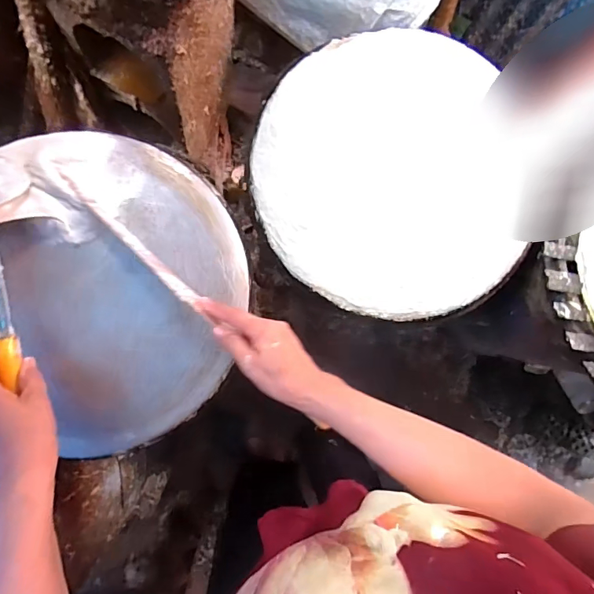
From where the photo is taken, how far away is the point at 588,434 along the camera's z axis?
1.432m

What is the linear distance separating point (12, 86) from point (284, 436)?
1.035 meters

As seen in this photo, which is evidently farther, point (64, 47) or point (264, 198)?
point (64, 47)

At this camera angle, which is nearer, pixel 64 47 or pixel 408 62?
pixel 408 62

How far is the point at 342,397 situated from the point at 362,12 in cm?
69.8

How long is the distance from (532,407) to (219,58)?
1391 mm

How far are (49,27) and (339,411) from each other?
702mm

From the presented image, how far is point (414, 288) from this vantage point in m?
0.561

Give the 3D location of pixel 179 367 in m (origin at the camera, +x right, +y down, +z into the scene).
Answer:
(-0.140, 0.084, 0.524)

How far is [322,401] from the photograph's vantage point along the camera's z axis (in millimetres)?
429

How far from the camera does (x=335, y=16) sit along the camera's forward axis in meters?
0.781

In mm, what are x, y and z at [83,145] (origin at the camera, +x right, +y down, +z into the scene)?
(-261, -185, 537)

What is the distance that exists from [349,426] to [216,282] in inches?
9.31

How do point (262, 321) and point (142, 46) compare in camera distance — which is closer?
point (262, 321)

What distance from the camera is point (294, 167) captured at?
56.4cm

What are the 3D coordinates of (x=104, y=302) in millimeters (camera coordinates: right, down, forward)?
(-226, 6, 516)

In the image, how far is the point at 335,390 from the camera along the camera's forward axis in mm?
441

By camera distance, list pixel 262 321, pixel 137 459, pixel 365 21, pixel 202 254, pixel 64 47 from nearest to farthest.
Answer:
pixel 262 321, pixel 202 254, pixel 64 47, pixel 365 21, pixel 137 459

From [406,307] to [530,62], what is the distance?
50.47 inches

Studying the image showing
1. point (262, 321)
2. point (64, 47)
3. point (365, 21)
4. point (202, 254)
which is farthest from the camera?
point (365, 21)

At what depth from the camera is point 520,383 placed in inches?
57.89

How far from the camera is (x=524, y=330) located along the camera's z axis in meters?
0.787

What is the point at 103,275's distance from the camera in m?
0.517
